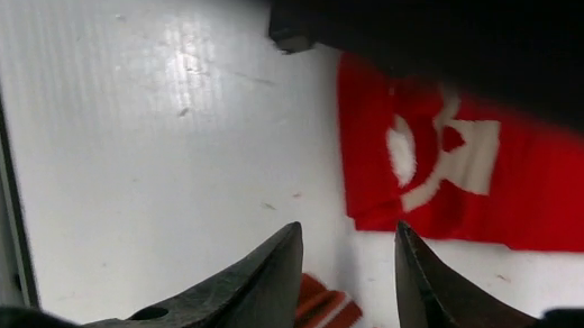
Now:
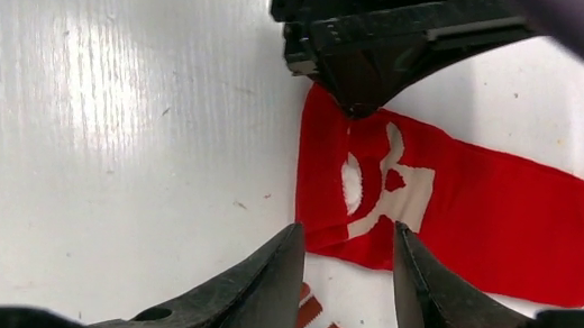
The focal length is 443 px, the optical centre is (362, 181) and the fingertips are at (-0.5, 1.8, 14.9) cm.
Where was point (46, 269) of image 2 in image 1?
[85, 279]
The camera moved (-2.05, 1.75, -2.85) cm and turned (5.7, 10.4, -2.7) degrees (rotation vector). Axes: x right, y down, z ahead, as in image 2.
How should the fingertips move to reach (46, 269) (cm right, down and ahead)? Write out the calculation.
In image 1: (85, 279)
Lens distortion: small
Without the rotation = (85, 279) rotated by (-5.7, -10.4, 2.7) degrees = (-60, 328)
Shift in x = -60 - 46 = -106 px
Pixels from centre = -60 - 362 = -422 px
Depth = (focal length · move right - pixels from centre · move ahead) / shift = (443 · (-2.05) - (-422) · (-2.85)) / (-106) = (-908.15 - 1202.7) / (-106) = -2110.85 / (-106) = 19.9 cm
Right of the camera ≈ -14.4 cm
Down from the camera ≈ 4.0 cm
From the fingertips = (right, down, depth) - fingertips = (-14.4, 4.0, 19.9) - (-0.5, 1.8, 14.9) = (-13.9, 2.2, 5.0) cm
Between the fingers? no
